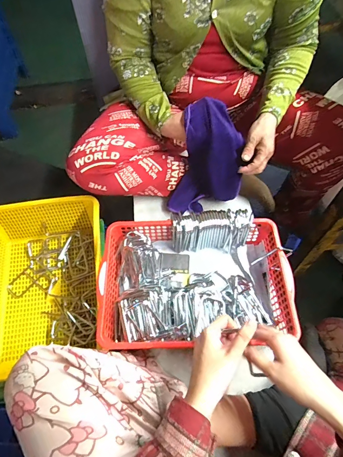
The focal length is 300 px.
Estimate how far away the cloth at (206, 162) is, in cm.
70.5
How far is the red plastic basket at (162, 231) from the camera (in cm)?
63.7
